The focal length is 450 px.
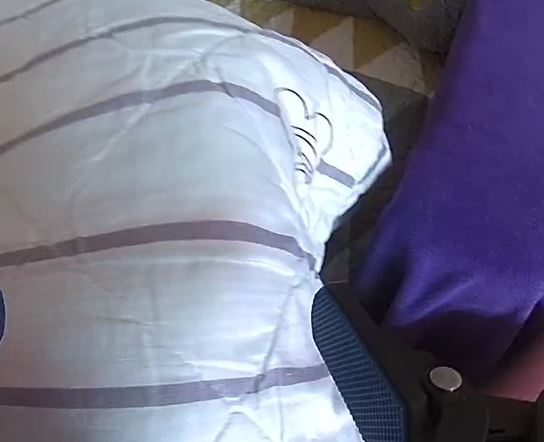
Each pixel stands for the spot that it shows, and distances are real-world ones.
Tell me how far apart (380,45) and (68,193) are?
0.56 m

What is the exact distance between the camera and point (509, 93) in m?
0.32

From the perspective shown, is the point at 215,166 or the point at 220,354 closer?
the point at 220,354

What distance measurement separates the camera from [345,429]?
7.95 inches

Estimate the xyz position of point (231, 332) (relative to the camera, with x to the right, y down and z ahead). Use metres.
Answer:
(-0.013, 0.039, 0.158)

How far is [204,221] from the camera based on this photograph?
0.549ft

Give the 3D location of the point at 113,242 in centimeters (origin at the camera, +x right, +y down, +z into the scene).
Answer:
(-5.9, 0.9, 16.3)

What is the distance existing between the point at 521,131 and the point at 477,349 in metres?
0.17

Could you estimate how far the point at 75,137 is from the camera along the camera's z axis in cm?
19.1

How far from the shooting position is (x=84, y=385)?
0.458ft

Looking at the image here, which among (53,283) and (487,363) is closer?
(53,283)

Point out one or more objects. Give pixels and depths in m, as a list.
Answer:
- quilt [135, 180]: 0.175 m

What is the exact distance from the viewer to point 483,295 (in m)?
0.31

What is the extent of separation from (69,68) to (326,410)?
216 millimetres

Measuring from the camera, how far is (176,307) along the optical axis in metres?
0.15

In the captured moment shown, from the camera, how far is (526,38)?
0.34 m

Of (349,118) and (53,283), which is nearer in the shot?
(53,283)

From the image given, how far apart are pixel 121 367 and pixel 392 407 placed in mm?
97
